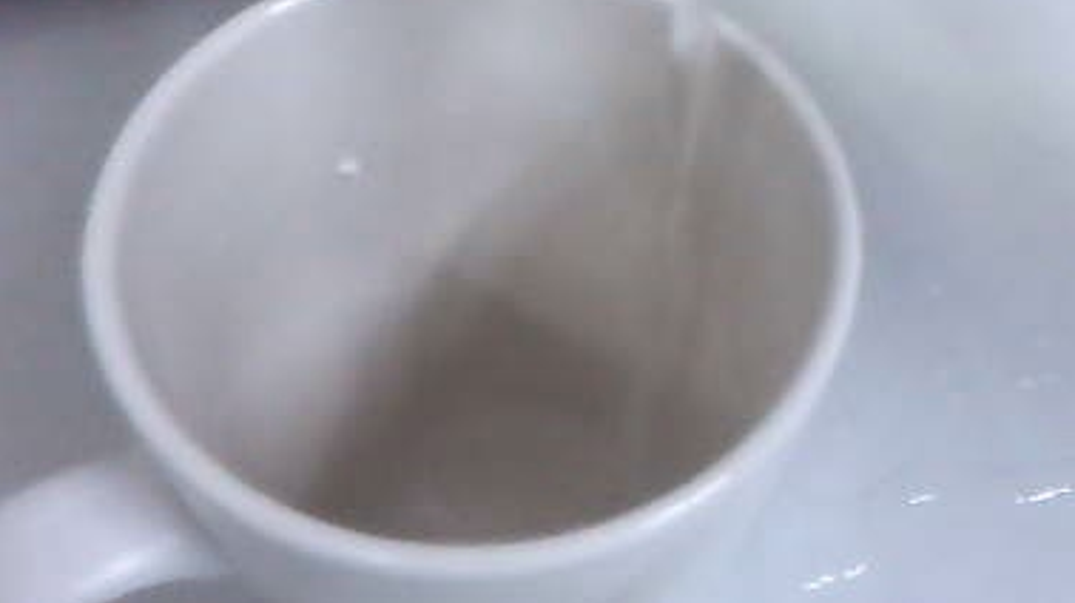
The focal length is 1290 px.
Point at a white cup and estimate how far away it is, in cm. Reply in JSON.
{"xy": [373, 234], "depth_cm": 19.5}
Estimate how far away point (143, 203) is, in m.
0.15
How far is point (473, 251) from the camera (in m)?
0.21
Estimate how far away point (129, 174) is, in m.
0.14
